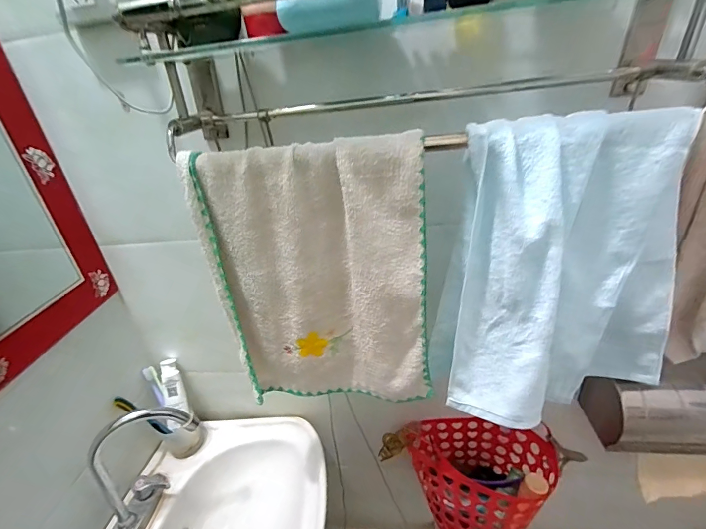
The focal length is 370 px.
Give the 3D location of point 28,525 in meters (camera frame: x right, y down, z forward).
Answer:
(-0.469, 0.377, 0.489)

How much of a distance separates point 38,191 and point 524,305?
676 mm

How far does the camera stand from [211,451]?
73.7 centimetres

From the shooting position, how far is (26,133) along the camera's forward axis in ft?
1.655

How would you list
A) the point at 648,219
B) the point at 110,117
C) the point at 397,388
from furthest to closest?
the point at 110,117 → the point at 397,388 → the point at 648,219

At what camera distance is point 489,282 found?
432 millimetres

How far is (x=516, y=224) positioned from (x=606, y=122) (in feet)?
0.378

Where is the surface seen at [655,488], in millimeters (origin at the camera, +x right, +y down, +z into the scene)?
(511, 381, 628)

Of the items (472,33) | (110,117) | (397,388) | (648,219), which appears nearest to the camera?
(648,219)

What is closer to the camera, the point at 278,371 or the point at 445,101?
the point at 445,101

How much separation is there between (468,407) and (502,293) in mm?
177

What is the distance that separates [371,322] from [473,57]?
0.342 m

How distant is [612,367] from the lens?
0.504 m

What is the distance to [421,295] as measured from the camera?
0.441 m

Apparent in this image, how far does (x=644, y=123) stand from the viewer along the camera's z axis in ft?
1.148

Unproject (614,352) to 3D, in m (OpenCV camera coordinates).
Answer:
(0.332, 0.114, 0.479)

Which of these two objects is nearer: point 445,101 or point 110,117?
point 445,101

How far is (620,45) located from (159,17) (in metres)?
0.505

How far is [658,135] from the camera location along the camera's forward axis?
35.3 cm

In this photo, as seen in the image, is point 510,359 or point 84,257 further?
point 84,257

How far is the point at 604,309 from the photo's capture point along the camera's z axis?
443 mm

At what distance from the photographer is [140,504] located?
0.621 m

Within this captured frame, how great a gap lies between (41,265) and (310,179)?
0.772 metres
